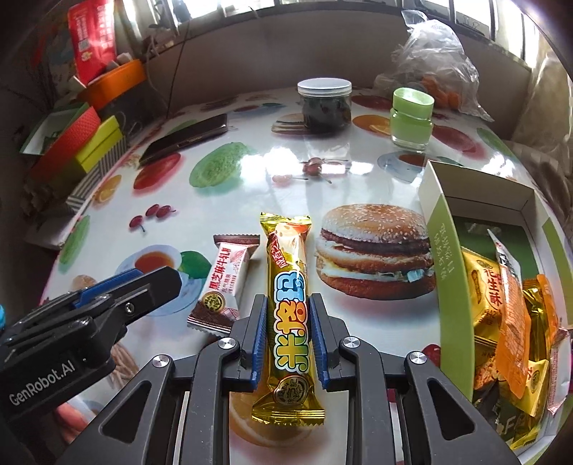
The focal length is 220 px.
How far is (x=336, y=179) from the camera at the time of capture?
195 mm

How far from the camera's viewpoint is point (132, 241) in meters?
0.193

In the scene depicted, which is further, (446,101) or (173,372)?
(446,101)

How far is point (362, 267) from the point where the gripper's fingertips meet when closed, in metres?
0.055

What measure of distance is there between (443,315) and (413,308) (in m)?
0.021

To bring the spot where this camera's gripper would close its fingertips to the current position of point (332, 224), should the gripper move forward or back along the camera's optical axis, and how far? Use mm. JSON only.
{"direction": "forward", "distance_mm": 36}

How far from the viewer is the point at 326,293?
134mm

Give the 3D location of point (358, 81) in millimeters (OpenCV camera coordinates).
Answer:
(166, -373, 384)

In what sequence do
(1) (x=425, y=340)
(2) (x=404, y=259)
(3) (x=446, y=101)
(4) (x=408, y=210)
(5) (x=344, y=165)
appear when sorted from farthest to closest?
(3) (x=446, y=101)
(5) (x=344, y=165)
(4) (x=408, y=210)
(2) (x=404, y=259)
(1) (x=425, y=340)

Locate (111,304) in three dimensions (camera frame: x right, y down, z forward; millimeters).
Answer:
(-74, 26, 70)

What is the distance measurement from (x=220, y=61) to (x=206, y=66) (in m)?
0.039

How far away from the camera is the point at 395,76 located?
0.287m

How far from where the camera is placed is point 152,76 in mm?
389

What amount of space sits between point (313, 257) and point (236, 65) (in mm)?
521

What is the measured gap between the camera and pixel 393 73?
287 mm

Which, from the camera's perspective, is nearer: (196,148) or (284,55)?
(196,148)

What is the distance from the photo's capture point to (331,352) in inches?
2.88

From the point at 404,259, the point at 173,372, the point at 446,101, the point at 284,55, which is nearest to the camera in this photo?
the point at 173,372

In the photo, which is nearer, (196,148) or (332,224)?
(332,224)

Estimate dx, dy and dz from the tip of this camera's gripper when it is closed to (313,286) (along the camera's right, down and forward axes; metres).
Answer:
(0.016, -0.009, 0.009)

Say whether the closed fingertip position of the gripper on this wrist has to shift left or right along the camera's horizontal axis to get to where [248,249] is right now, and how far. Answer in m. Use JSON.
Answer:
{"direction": "left", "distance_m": 0.026}

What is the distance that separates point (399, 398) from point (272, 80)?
22.82 inches

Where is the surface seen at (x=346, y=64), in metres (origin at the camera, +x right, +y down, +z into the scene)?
(0.137, -0.404, 0.360)

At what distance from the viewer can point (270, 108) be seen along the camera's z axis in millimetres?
332

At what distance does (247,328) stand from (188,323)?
0.176 ft

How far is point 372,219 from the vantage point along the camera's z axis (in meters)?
0.162

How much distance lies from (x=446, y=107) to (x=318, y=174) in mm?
358
